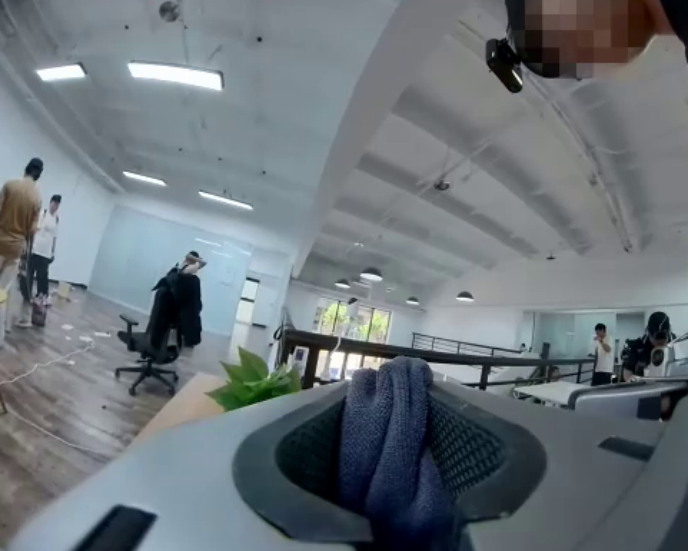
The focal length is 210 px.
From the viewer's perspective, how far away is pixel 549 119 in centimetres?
132.0

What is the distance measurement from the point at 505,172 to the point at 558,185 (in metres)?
0.94

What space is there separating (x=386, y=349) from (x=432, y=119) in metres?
2.75

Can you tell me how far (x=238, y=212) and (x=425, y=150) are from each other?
4645 millimetres

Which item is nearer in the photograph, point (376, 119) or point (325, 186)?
point (376, 119)

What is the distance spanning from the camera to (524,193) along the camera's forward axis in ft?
8.81

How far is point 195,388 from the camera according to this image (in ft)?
2.32

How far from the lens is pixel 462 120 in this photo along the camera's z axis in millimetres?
2080

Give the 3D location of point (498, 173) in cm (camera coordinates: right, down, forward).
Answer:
(223.7, -156.0, 253.2)

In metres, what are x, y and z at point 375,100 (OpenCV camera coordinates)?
(0.125, -0.883, 0.914)

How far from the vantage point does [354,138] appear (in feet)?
3.98

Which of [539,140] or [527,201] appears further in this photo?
[527,201]

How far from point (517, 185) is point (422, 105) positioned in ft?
6.56

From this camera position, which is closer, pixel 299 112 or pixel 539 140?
pixel 539 140

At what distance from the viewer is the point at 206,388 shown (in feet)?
2.43

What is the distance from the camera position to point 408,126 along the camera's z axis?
2.52 m

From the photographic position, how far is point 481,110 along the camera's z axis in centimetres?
183.6

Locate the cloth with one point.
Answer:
(389, 458)
